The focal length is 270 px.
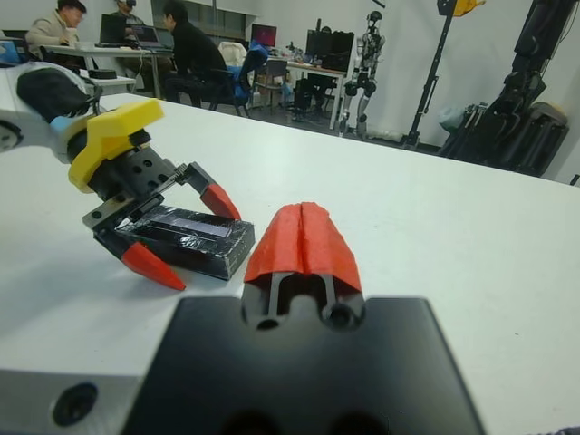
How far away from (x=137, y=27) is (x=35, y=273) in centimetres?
313.6

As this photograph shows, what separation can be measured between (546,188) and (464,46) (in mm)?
3005

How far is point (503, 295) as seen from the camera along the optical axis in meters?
0.25

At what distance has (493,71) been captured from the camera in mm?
2617

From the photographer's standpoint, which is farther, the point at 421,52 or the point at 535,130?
the point at 421,52

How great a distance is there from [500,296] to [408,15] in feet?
11.16

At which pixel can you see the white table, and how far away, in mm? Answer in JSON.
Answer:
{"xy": [507, 227], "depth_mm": 352}

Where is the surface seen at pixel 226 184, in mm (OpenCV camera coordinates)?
(-99, -69, 368)

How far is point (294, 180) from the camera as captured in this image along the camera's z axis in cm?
40.0

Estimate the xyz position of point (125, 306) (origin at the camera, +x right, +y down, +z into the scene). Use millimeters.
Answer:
(-127, 53, 197)

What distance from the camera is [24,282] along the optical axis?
0.20 m

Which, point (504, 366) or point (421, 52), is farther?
point (421, 52)

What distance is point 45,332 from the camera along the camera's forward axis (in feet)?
0.57

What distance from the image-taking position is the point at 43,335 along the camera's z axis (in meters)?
0.17

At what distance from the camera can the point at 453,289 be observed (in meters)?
0.25

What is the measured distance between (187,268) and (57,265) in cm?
10.5

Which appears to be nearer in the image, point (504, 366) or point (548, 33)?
point (504, 366)

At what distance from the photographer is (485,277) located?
0.868 feet
